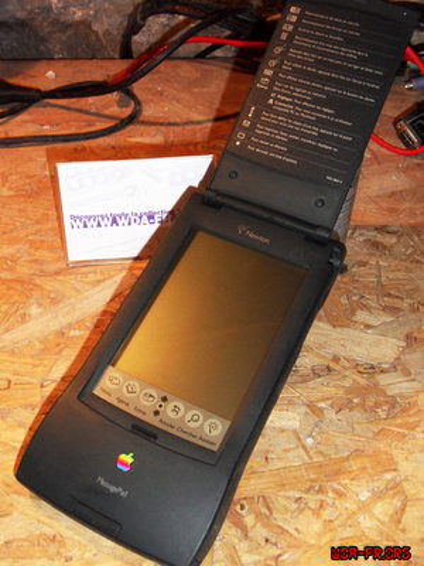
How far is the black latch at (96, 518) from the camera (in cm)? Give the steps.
Endpoints: (72, 506), (119, 533)
Actual size: about 2.6 cm
Size in the image = sqrt((119 - 72)^2 + (533 - 506)^2) = 54 px
Focal length: about 690 px
Depth = focal length * actual size / size in the image = 690 * 2.6 / 54 = 33.2 cm
